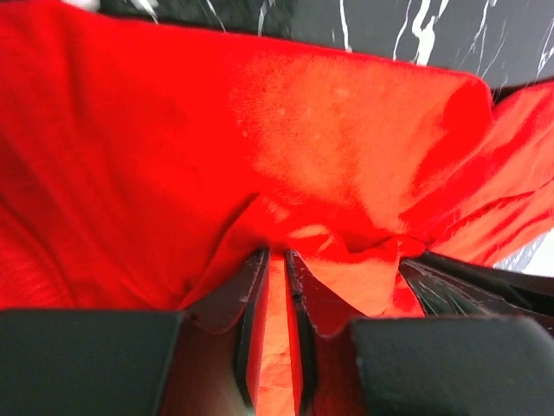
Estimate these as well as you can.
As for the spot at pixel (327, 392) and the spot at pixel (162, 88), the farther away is the spot at pixel (162, 88).
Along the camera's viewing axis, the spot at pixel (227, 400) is 72 millimeters out.
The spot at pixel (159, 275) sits 125 millimeters from the camera.
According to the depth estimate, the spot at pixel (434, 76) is 161 millimeters from the camera.
